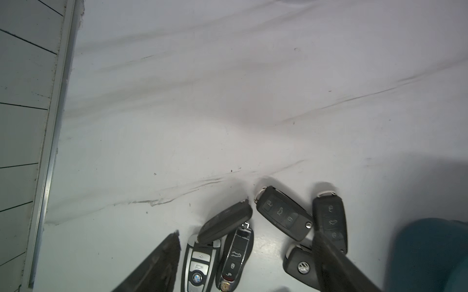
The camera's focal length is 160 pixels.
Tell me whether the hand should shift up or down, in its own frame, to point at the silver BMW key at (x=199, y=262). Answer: down
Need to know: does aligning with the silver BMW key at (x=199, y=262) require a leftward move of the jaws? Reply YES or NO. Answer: YES
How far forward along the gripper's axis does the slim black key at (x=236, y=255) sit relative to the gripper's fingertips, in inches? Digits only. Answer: 1.9
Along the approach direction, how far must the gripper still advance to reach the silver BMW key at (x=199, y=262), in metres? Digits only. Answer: 0.048
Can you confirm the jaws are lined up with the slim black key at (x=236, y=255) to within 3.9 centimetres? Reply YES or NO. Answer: NO
